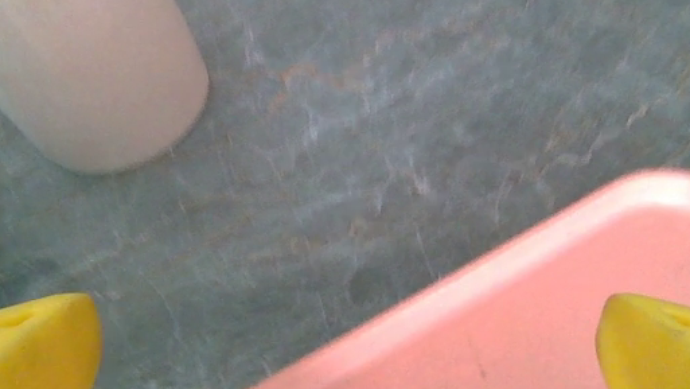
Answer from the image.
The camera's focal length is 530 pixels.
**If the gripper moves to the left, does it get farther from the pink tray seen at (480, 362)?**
Yes.

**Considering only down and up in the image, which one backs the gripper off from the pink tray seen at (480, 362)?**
Up.

